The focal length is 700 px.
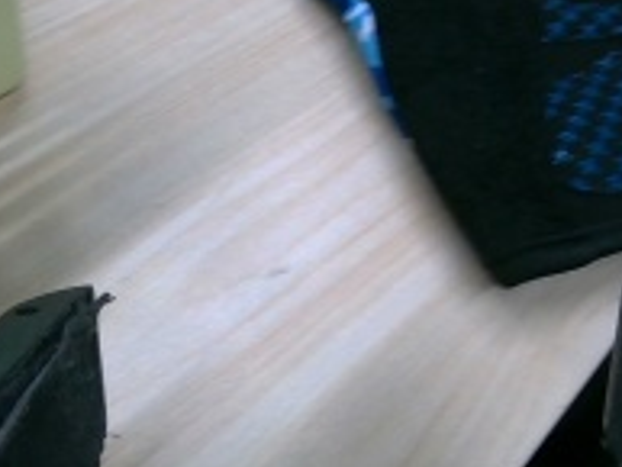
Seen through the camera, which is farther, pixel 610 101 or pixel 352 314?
pixel 610 101

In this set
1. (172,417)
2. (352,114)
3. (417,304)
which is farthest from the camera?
(352,114)

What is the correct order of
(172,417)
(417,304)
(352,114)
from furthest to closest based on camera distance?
(352,114) → (417,304) → (172,417)

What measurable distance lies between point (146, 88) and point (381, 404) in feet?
0.28

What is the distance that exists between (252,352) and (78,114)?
0.212ft

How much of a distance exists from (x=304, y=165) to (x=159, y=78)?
39 mm

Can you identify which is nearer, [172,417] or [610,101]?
[172,417]

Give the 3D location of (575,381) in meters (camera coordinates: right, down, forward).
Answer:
(0.053, 0.030, 0.139)

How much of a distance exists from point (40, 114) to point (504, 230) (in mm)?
98

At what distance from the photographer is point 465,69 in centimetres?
16.0

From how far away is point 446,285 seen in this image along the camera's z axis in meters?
0.14

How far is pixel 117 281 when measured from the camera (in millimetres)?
130

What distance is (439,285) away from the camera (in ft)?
0.47

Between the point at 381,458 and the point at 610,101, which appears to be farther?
the point at 610,101

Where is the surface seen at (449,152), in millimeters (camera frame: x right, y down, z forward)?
(29, -17, 149)

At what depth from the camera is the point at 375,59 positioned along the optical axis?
16.3 cm

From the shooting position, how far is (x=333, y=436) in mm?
123

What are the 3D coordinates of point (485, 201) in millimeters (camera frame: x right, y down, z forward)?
(35, -6, 142)

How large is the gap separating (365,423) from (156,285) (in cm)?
4.7

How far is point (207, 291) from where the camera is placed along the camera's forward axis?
0.438 feet

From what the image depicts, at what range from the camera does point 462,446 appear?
0.13m

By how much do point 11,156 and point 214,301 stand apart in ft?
0.17

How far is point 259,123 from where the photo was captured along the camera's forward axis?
0.16m
